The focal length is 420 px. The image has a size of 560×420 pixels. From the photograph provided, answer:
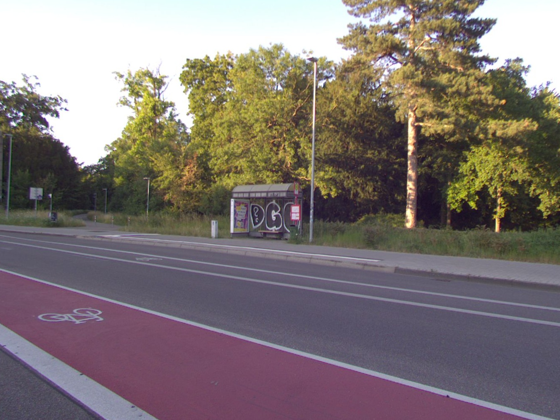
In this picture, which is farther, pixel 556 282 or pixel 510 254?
pixel 510 254

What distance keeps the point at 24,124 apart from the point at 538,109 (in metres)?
63.8

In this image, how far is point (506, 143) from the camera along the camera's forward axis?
3356 cm

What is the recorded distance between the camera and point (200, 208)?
127 feet

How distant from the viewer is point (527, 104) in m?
38.5

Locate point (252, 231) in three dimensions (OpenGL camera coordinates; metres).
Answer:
(-1.60, -1.19, -24.60)

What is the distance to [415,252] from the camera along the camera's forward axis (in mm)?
16470

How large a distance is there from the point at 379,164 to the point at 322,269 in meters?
35.5

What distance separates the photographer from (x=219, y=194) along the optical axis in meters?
33.0

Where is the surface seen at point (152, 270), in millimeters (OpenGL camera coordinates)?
(-3375, -1551, -11158)

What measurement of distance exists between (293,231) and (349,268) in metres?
7.30

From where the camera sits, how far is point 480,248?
1562 cm

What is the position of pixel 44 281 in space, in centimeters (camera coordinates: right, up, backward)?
(-502, -148, -897)

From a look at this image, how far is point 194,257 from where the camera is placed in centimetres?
1482

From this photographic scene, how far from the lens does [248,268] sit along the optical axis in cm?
1211

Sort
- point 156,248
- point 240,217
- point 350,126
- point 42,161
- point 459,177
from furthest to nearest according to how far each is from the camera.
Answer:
point 42,161, point 350,126, point 459,177, point 240,217, point 156,248

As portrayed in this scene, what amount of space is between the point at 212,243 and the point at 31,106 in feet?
182

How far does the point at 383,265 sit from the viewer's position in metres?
12.4

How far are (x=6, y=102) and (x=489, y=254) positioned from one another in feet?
217

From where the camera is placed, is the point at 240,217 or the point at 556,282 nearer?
the point at 556,282

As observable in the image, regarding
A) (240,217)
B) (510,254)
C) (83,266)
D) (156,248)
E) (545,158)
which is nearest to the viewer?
(83,266)

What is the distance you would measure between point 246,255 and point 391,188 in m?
34.0
